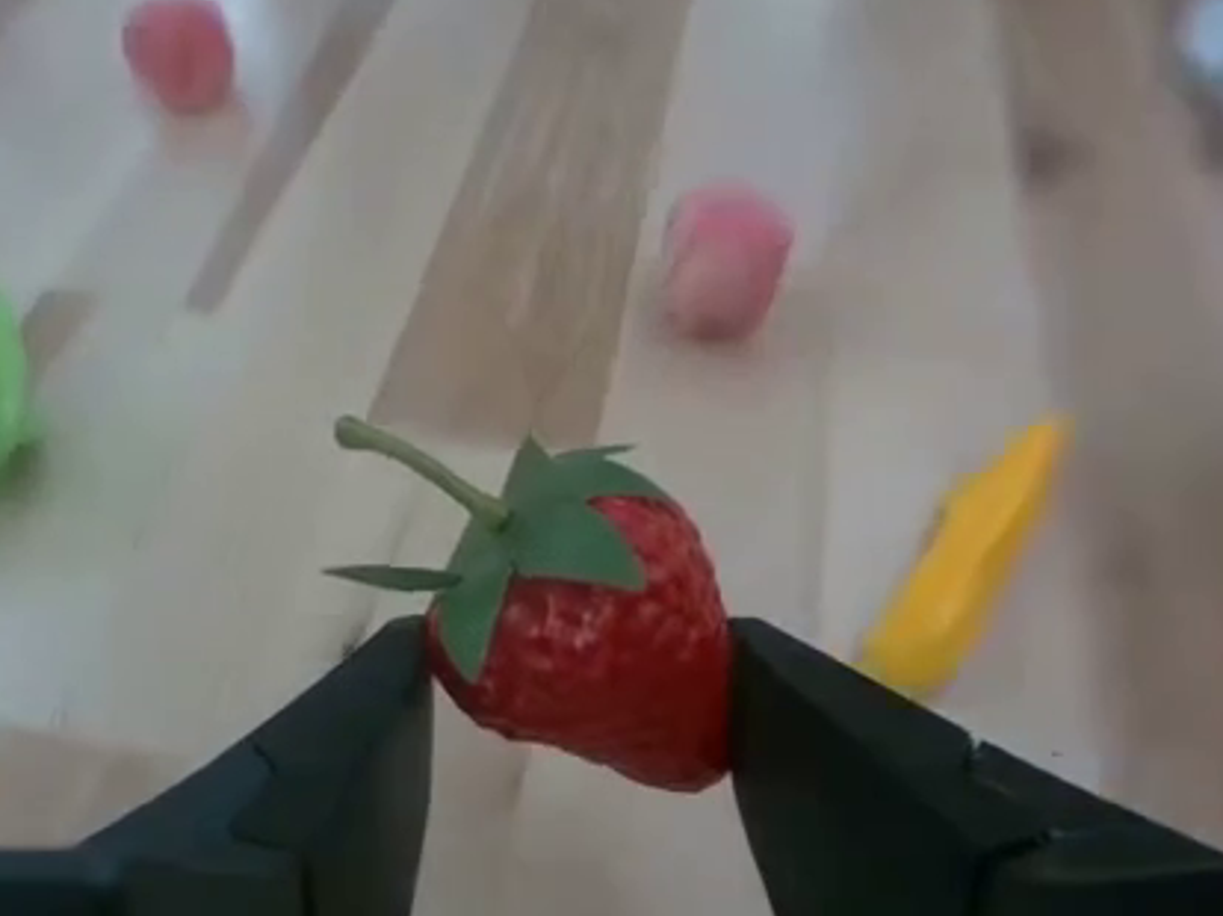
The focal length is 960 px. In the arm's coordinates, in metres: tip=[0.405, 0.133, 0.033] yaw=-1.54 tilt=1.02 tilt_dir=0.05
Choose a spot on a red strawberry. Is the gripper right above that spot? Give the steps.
Red strawberry: at (580, 630)
Where the gripper would land: (578, 659)
Offset right in the image ~ 0.000 m
Offset up in the image ~ -0.006 m (measured in the arm's xy plane; from this camera angle, the point appears above the landing spot)
Image right, in the arm's axes = (cos(yaw), sin(yaw)) = (cos(-1.54), sin(-1.54)) = (0.031, -1.000)
Image up, in the arm's axes = (-sin(yaw), cos(yaw)) = (1.000, 0.031)
Move = offset right * image right + offset up * image up = 0.000 * (0.031, -1.000) + (-0.006) * (1.000, 0.031) = (-0.006, 0.000) m
New position = tip + move = (0.405, 0.133) + (-0.006, 0.000) = (0.399, 0.133) m
Distance to move = sqrt((-0.006)**2 + 0.000**2) = 0.006 m
Lined up (within 0.02 m)? 0.006 < 0.02, so yes
